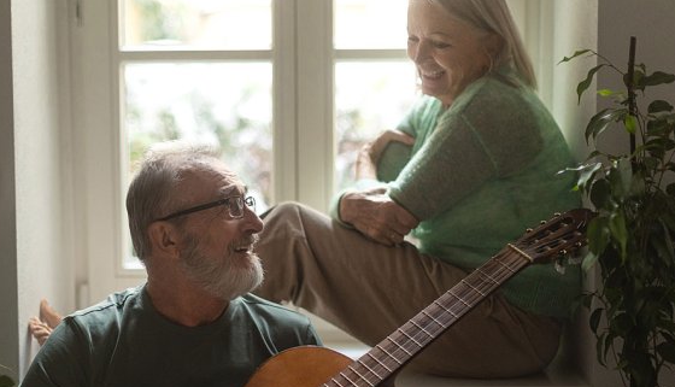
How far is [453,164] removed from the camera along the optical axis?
2498 millimetres

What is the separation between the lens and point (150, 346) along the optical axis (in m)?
2.01

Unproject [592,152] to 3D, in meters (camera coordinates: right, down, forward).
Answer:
(0.48, -0.08, 2.28)

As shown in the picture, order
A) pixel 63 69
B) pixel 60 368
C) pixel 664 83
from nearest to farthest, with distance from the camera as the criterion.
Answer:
pixel 60 368 < pixel 664 83 < pixel 63 69

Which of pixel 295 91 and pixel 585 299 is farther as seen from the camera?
pixel 295 91

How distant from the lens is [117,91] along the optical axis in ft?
9.60

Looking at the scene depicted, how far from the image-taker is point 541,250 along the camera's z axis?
2.11 m

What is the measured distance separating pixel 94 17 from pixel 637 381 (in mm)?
1561

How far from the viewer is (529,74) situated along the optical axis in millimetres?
2645

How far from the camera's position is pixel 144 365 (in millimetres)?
1994

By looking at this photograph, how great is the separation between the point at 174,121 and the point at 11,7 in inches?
25.1

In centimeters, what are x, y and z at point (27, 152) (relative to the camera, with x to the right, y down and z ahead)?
(-67, -9, 254)

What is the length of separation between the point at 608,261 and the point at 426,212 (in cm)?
46

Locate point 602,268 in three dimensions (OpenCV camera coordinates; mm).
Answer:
(496, 140, 2245)

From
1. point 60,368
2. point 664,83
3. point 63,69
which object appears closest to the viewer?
point 60,368

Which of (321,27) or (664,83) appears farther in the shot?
(321,27)

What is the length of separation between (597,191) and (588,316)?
500 millimetres

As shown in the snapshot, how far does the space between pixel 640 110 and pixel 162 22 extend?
1.19 m

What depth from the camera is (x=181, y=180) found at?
6.73 feet

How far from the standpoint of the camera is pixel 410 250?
2.60m

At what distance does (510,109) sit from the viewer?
251 centimetres

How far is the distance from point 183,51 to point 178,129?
20 cm

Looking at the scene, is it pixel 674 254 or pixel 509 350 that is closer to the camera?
pixel 674 254
